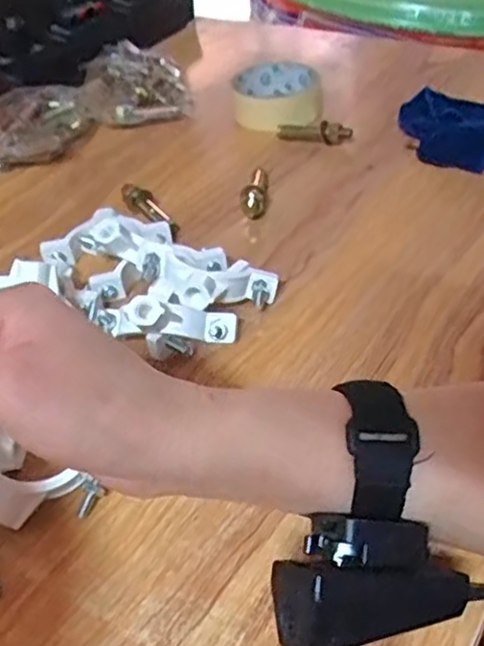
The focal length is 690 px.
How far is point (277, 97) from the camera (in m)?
0.626
